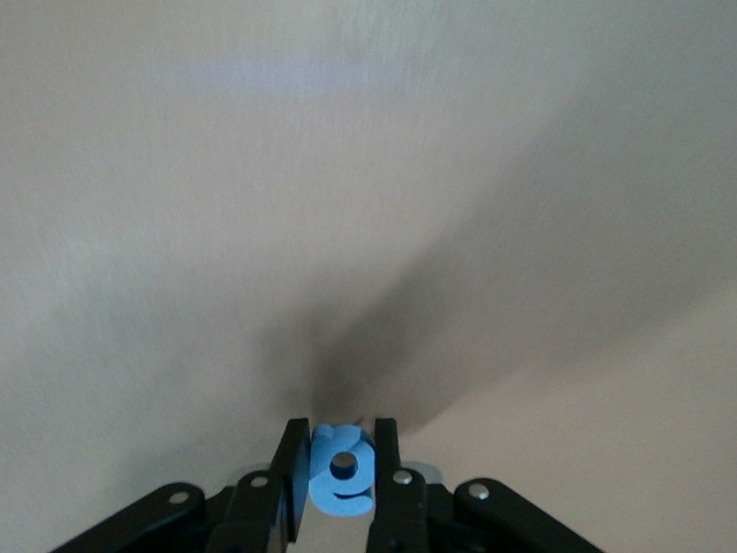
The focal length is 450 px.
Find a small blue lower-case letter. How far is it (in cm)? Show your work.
Position in the image: (339, 489)
Edge pixels: (341, 425), (341, 516)
Size in the image = 516 − 425 = 91 px
Physical size ≈ 3.1 cm
Distance from the camera = focal length × physical size ÷ size in the image = 450 × 3.1 ÷ 91 = 15.3 cm
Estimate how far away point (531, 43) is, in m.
0.144
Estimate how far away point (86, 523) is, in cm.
17.2
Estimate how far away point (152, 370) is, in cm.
15.9
